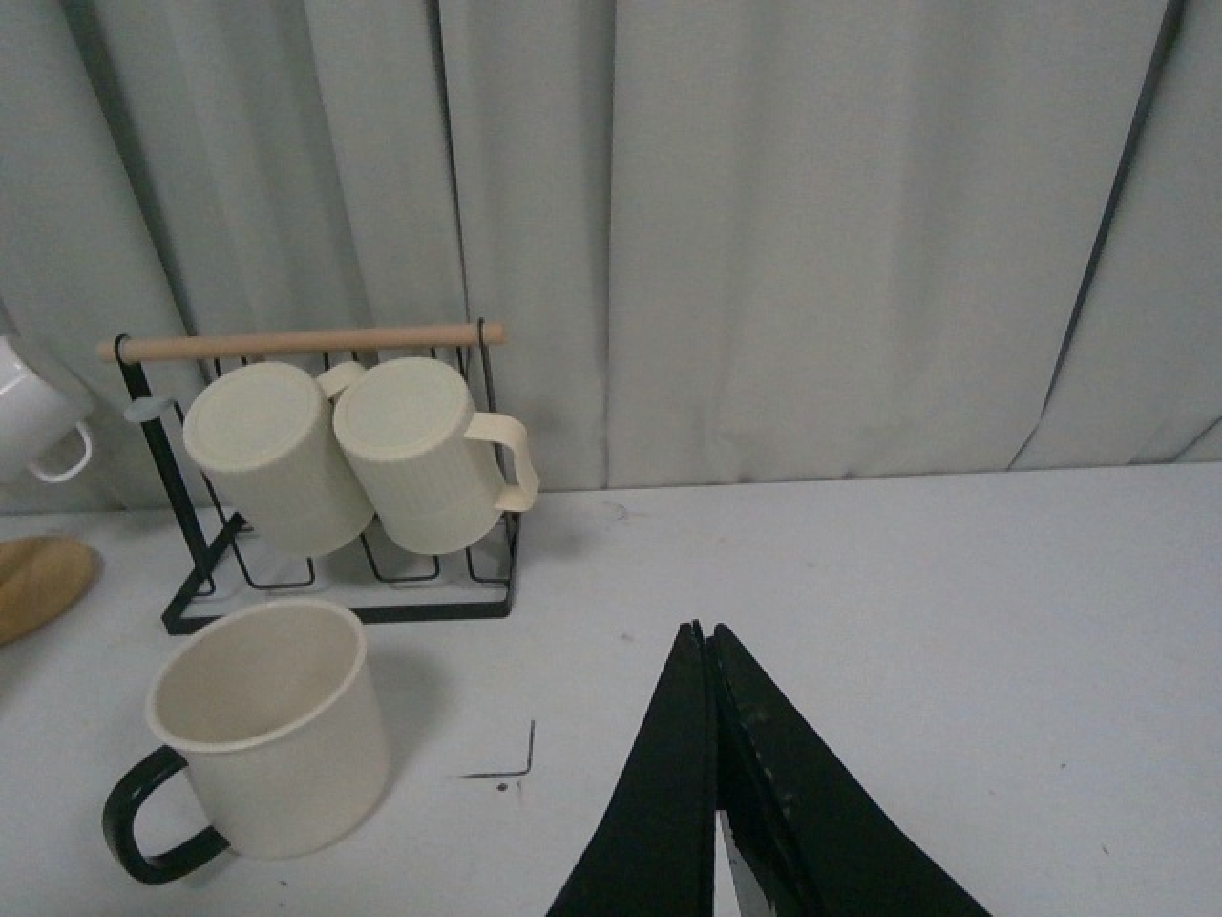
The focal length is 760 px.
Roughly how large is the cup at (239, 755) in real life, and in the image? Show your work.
Real span ≈ 11.0 cm
Edges: (212, 623), (260, 859)
Span in pixels = √((260 - 212)² + (859 - 623)²) = 241 px
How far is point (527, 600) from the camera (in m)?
0.510
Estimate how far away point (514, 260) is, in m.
0.496
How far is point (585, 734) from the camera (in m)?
0.413
